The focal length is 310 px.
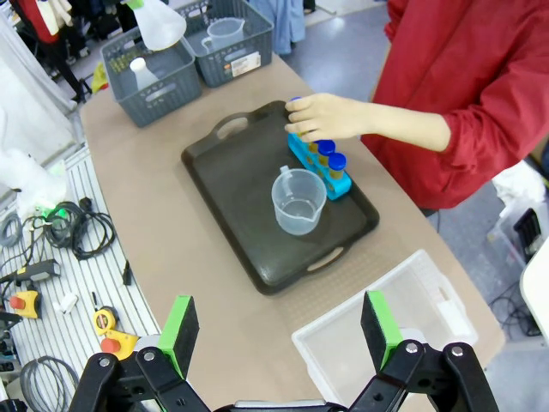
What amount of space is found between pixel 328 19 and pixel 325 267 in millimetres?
2434

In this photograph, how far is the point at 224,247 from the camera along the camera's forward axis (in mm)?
634

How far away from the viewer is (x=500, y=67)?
0.406 metres

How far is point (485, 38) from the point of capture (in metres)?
0.381

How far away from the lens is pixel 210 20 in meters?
0.883

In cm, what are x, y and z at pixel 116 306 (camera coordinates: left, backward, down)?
(42.4, -73.3, 25.3)

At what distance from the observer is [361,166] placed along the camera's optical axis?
0.684 m

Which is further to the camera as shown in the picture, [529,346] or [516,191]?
[516,191]

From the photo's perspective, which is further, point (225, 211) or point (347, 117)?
point (225, 211)

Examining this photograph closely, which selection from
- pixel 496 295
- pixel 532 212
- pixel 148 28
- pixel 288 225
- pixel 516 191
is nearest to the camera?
pixel 148 28

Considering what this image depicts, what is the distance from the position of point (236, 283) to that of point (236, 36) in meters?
0.616

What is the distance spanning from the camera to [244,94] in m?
0.785

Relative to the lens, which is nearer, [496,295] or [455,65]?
[455,65]

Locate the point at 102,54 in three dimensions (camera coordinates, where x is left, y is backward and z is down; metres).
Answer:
(0.507, -0.736, -0.462)

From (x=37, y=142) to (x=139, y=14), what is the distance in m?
1.810

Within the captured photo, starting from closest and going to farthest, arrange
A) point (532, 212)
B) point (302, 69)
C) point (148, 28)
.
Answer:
point (148, 28)
point (532, 212)
point (302, 69)

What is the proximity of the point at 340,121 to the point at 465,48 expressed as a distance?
27.6cm

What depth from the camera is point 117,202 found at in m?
0.690

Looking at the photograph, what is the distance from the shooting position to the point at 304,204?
0.651 meters

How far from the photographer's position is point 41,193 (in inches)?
29.96

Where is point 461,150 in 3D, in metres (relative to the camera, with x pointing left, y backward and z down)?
(-0.312, -0.454, -0.103)

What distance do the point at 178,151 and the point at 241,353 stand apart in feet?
1.590

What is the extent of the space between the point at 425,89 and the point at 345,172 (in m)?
0.241
